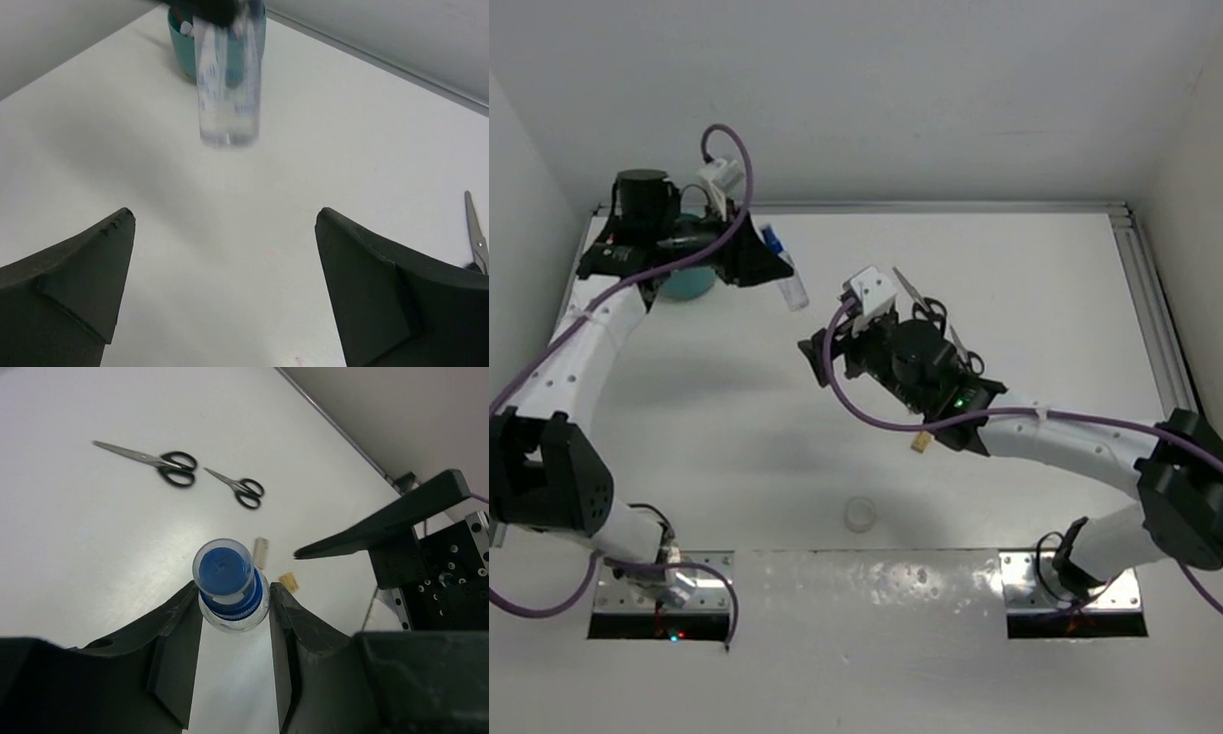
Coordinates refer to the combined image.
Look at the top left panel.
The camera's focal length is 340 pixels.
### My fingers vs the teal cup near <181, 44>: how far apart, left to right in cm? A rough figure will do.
left: 6

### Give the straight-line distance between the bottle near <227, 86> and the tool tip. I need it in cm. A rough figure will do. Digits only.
6

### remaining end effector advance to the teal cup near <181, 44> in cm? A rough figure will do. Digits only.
37

